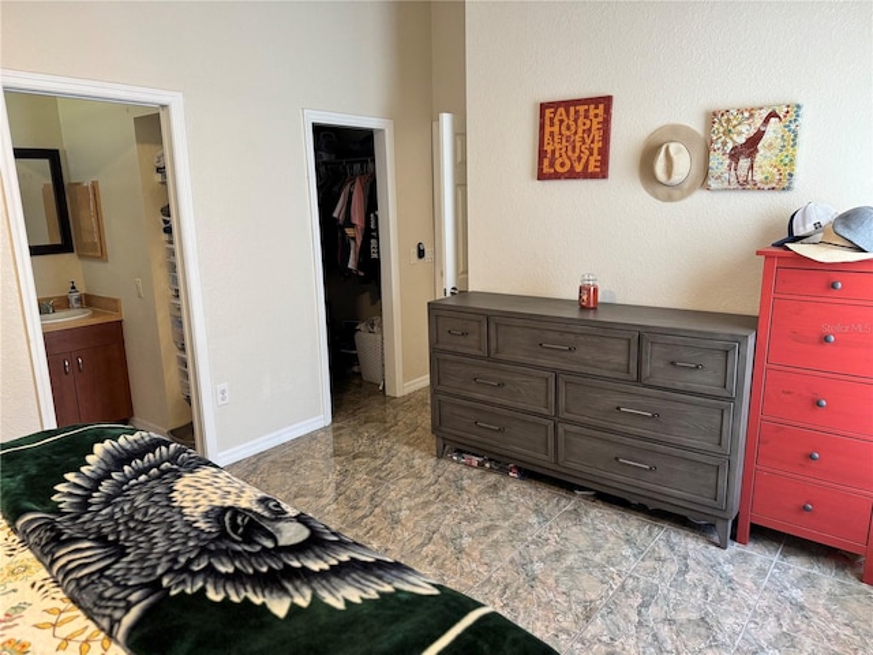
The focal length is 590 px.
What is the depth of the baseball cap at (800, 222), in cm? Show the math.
Endpoints: (778, 246), (822, 203)
Actual size: about 24.9 cm
Apparent size = sqrt((822 - 778)^2 + (246 - 203)^2) = 62 px
Depth = focal length * actual size / apparent size = 590 * 24.9 / 62 = 237.0 cm
